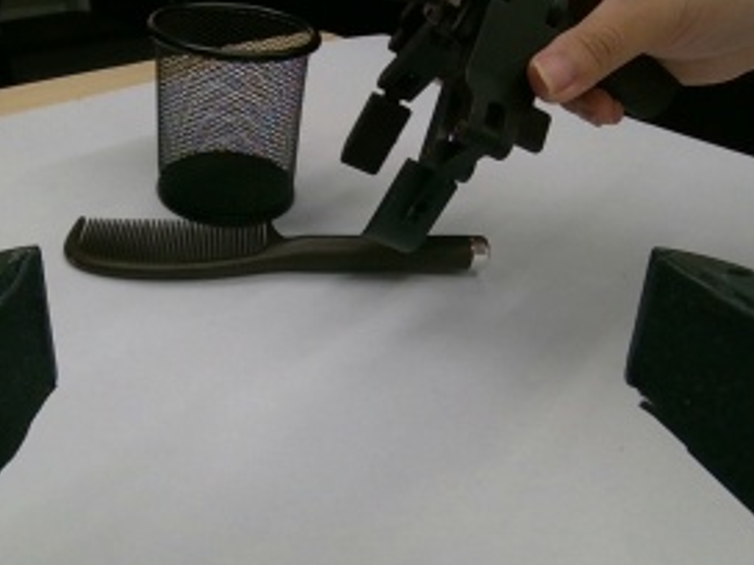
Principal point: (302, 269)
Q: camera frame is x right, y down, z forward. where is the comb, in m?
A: (-0.091, -0.011, 0.308)
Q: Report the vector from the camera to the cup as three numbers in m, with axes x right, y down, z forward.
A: (-0.035, -0.058, 0.318)
